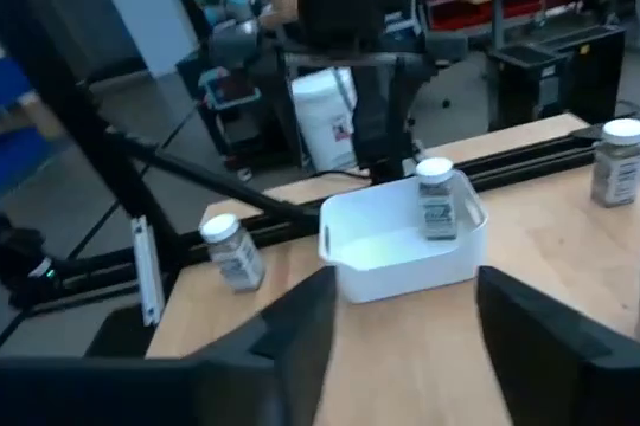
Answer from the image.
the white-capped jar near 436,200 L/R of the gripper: Right
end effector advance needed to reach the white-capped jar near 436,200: 0.368 meters
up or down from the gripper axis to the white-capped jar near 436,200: Down
